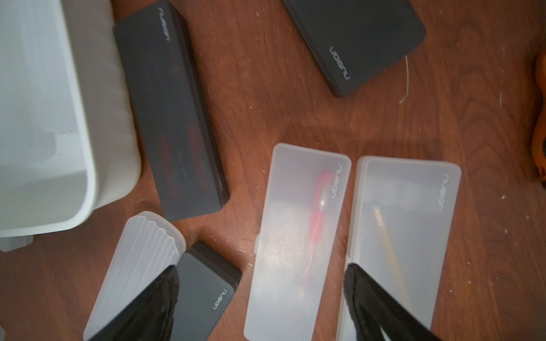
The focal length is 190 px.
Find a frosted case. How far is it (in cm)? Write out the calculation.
Position in the image: (308, 173)
Opposite edges: (259, 240), (330, 253)
Size in the image = √((330 - 259)² + (253 - 240)²) = 72 px
True size ≈ 7.0 cm
Distance = focal length × true size / size in the image = 190 × 7.0 / 72 = 18.5 cm
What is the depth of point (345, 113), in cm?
18.1
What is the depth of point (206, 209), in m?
0.193
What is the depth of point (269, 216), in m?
0.189
